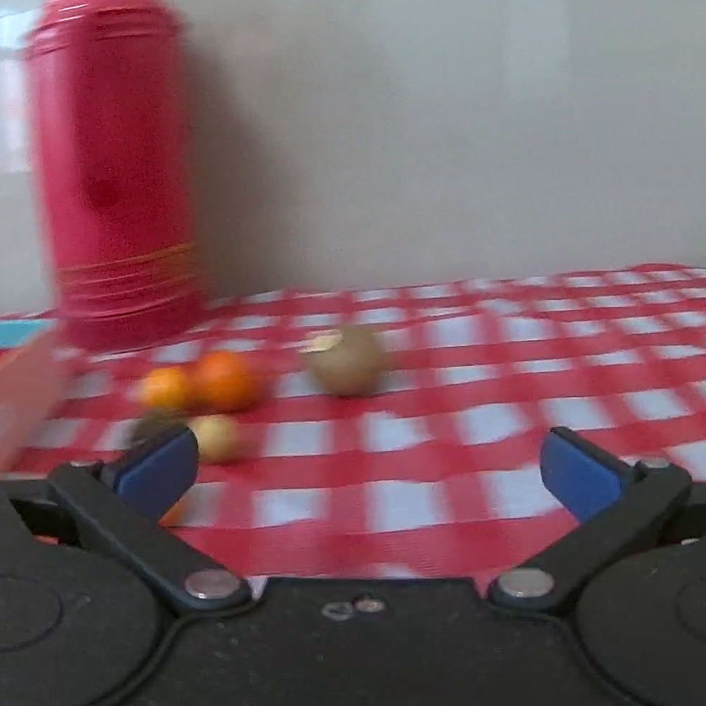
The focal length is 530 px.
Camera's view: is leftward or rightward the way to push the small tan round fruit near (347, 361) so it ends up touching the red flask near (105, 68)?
Leftward.
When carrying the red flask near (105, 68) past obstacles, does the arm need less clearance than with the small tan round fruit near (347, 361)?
No.
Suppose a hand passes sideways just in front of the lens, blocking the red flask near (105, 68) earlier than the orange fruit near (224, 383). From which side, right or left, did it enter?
Left.
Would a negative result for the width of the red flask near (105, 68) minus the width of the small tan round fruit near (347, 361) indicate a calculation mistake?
Yes.
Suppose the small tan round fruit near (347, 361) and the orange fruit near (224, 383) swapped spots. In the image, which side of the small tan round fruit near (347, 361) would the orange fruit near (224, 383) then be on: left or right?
Right.
